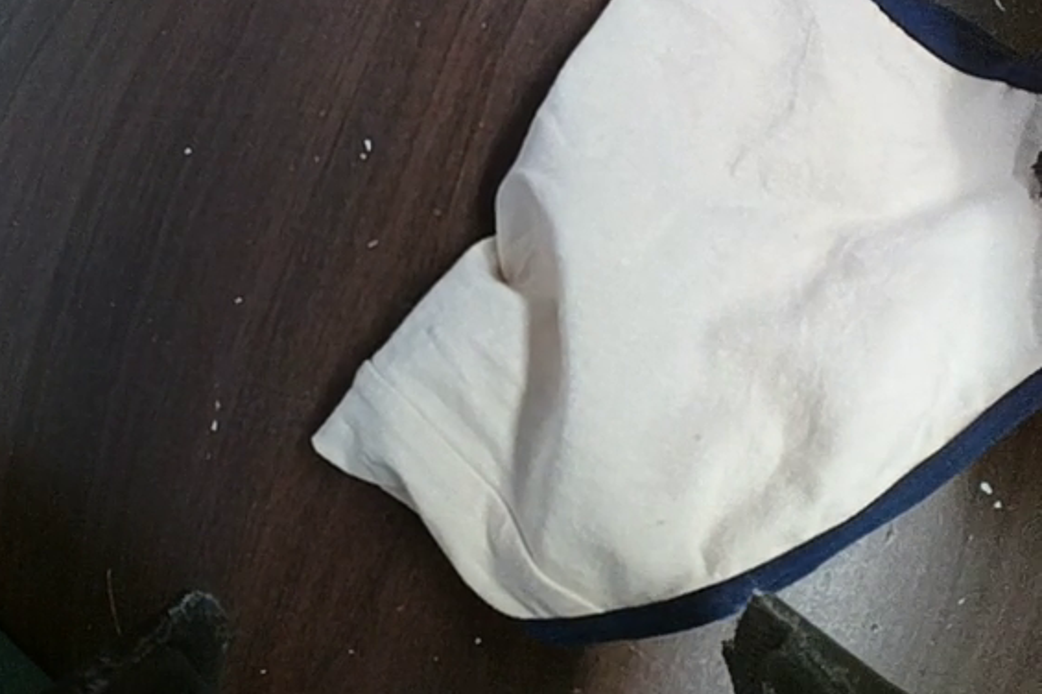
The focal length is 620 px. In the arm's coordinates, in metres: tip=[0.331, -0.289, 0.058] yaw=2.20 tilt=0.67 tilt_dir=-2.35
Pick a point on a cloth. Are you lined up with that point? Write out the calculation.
Cloth: at (740, 325)
Going straight down, the gripper lands at: (489, 608)
Offset right in the picture: about 0.054 m
Offset up in the picture: about 0.057 m
Picture right, in the arm's axes = (cos(yaw), sin(yaw)) = (cos(2.20), sin(2.20)) = (-0.589, 0.808)
Picture up, in the arm's axes = (-sin(yaw), cos(yaw)) = (-0.808, -0.589)
Move = offset right * picture right + offset up * picture up = 0.054 * (-0.589, 0.808) + 0.057 * (-0.808, -0.589) = (-0.078, 0.010) m
Goal = tip + move = (0.331, -0.289) + (-0.078, 0.010) = (0.253, -0.279) m
Length of the move = sqrt((-0.078)^2 + 0.010^2) = 0.079 m
Lined up (within 0.02 m)? 0.079 >= 0.02, so no
